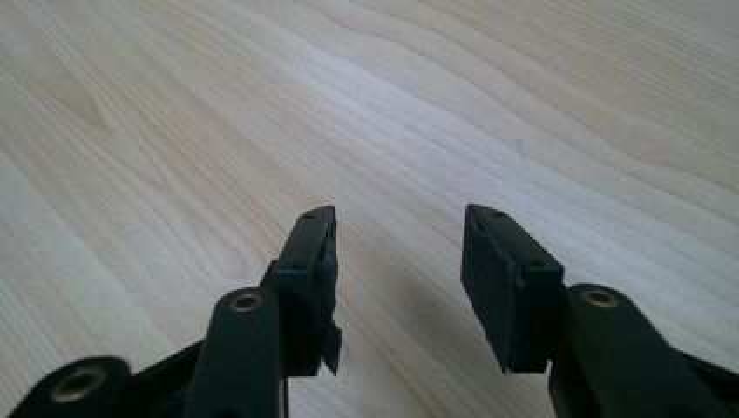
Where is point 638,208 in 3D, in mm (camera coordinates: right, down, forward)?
(96, 0, 134)

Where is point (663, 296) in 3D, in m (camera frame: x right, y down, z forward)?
(0.097, 0.029, 0.124)

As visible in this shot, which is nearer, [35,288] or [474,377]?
[474,377]

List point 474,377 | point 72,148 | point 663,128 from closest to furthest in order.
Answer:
point 474,377 → point 663,128 → point 72,148

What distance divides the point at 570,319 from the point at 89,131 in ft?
0.66

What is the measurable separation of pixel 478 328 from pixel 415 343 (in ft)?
0.07

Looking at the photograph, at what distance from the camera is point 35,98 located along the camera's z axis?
18.3 centimetres

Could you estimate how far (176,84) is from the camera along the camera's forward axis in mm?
176

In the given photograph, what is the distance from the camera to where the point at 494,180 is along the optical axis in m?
0.14

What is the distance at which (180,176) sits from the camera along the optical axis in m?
0.16

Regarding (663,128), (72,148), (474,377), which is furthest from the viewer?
(72,148)

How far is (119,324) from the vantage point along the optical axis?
0.14 metres

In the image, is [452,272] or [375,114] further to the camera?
[375,114]

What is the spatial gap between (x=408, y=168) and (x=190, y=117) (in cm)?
10.0

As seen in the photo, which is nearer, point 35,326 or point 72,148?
point 35,326

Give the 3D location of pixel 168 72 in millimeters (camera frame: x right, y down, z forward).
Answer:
(-95, -65, 179)

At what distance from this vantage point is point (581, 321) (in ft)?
0.20

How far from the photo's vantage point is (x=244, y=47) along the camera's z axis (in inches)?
7.05

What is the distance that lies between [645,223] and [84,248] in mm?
214

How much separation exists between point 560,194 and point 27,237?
8.46 inches

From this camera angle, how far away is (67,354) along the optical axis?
5.45 inches

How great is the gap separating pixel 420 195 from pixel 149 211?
4.36 inches

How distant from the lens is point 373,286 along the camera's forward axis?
13.5cm
